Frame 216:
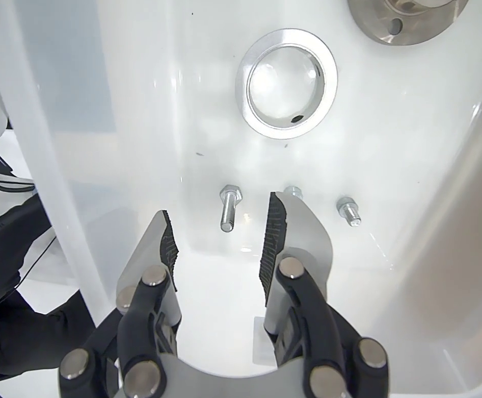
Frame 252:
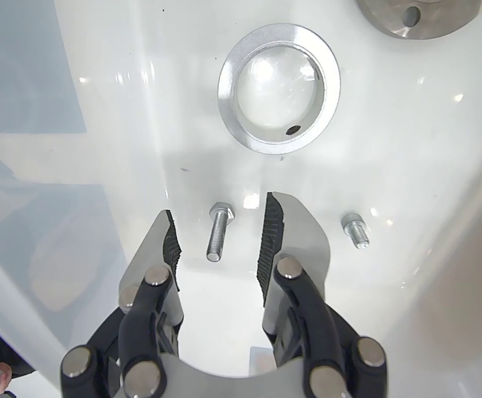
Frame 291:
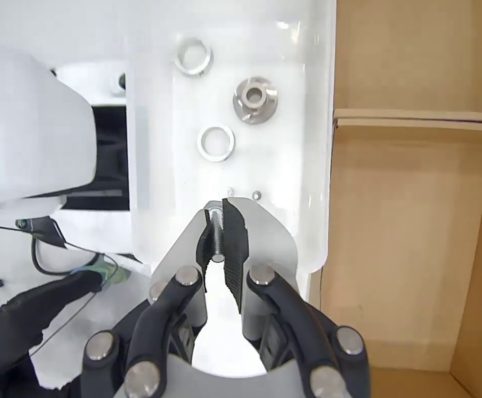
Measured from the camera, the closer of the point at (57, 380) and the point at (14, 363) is the point at (14, 363).
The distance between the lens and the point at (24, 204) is 0.328 meters.
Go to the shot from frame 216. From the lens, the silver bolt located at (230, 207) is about 0.155 meters away.
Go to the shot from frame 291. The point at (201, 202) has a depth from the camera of 0.337 meters.
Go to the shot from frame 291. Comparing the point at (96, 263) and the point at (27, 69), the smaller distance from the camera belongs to the point at (27, 69).
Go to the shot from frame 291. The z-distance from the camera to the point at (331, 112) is 0.215 meters.
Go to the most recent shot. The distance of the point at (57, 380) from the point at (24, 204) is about 1.511 meters.
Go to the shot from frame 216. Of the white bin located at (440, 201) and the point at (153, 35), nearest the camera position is the point at (153, 35).
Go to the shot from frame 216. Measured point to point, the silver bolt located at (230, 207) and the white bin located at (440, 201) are 0.140 meters apart.
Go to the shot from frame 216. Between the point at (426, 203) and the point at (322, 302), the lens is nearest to the point at (322, 302).
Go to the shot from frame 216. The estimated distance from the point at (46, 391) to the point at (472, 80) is 3.628 meters.
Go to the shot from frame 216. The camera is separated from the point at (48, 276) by 1.261 meters.
